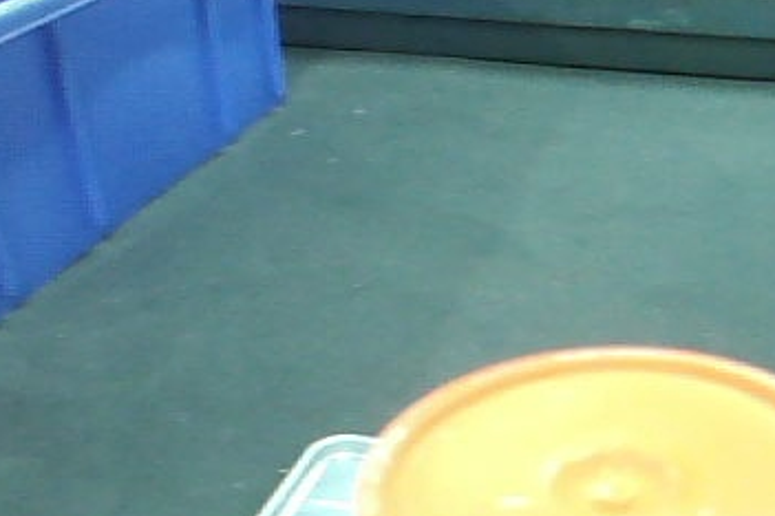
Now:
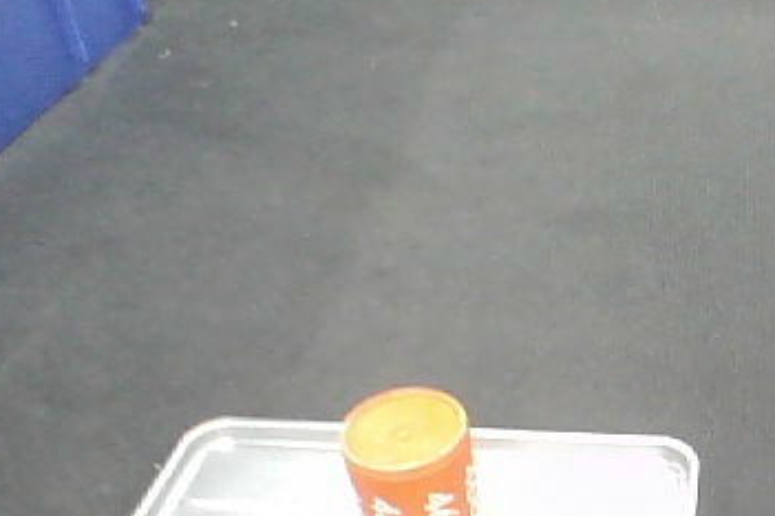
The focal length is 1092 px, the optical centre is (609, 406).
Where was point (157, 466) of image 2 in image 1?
[285, 470]
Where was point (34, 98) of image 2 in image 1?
[184, 160]
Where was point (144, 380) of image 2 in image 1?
[274, 399]
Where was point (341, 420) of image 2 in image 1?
hidden
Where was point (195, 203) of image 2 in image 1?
[321, 258]
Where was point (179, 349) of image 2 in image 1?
[305, 376]
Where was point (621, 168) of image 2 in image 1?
[700, 256]
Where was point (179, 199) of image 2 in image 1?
[307, 254]
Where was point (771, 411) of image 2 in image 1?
out of view
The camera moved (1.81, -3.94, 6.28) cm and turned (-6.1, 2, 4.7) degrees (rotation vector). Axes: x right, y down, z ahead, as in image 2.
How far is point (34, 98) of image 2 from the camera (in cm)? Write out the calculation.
Match in image 1: (184, 160)
Lens distortion: small
Corrected for the turn = (184, 160) rotated by (6.1, -2, -4.7) degrees = (102, 69)
Disparity in x = 102 - 34 = 68 px
Pixels from centre = 102 - 609 = -507 px
Depth = (focal length * move right - pixels from centre * move ahead) / disparity = (1092 * 1.81 - (-507) * 6.28) / 68 = (1976.52 - (-3183.96)) / 68 = 5160.48 / 68 = 75.9 cm
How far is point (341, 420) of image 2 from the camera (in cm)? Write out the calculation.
Match in image 1: hidden, so can't triangulate
Depth ≈ 51.9 cm
